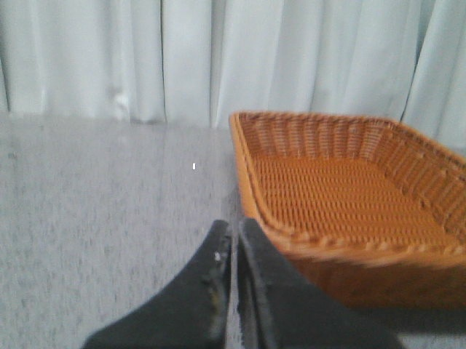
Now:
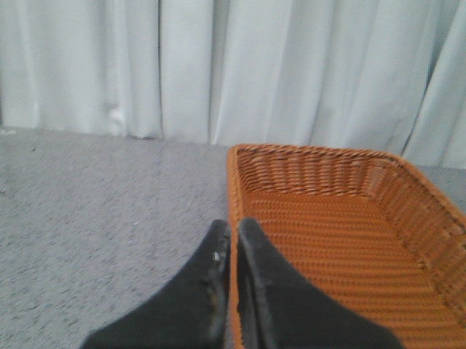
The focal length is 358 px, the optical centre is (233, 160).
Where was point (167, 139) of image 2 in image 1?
[170, 123]
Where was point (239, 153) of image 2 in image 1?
[240, 120]
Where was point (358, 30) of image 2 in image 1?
[349, 12]
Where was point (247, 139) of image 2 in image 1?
hidden
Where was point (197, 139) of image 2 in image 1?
[199, 122]
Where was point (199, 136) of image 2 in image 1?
[200, 118]
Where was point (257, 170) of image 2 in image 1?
[259, 136]
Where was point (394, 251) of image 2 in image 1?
[394, 196]
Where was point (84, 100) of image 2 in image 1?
[90, 86]
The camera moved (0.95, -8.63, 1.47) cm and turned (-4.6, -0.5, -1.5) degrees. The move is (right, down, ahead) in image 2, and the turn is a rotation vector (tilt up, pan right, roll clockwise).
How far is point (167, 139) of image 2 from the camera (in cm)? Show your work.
Same point in image 1: (170, 123)
Lens distortion: small
Corrected for the turn = (170, 123) rotated by (4.6, 0.5, 1.5) degrees = (174, 92)
Disparity in y = 92 - 139 = -47 px
Pixels from centre = 92 - 160 = -68 px
Depth = (focal length · move down - pixels from centre · move ahead) / disparity = (358 · (-8.63) - (-68) · 1.47) / (-47) = (-3089.54 - (-99.96)) / (-47) = -2989.58 / (-47) = 63.6 cm
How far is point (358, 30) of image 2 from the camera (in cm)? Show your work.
Same point in image 1: (349, 12)
Lens distortion: small
Corrected for the turn = (349, 12) rotated by (4.6, 0.5, 1.5) degrees = (361, -20)
Disparity in y = -20 - 30 = -50 px
Pixels from centre = -20 - 160 = -180 px
Depth = (focal length · move down - pixels from centre · move ahead) / disparity = (358 · (-8.63) - (-180) · 1.47) / (-50) = (-3089.54 - (-264.6)) / (-50) = -2824.94 / (-50) = 56.5 cm
